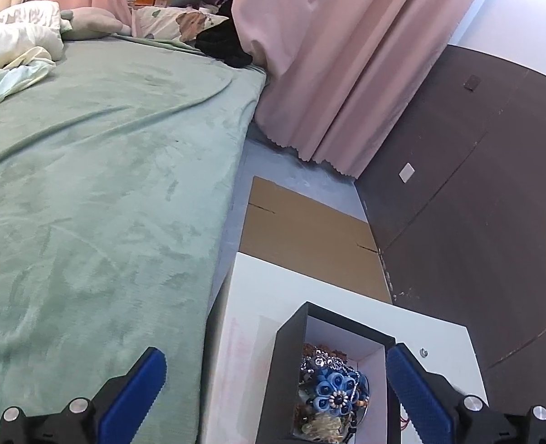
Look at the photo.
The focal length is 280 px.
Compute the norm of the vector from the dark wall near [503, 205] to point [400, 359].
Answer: 95.7 centimetres
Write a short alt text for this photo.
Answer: A robot gripper's view of a bedroom, with an open box of jewelry on a white surface beside a bed.
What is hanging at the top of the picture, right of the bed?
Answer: It is a pink curtain.
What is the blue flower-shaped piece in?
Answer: An open black box
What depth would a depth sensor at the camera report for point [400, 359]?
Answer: 9.1 centimetres
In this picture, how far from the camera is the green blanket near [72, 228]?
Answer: 23.9 centimetres
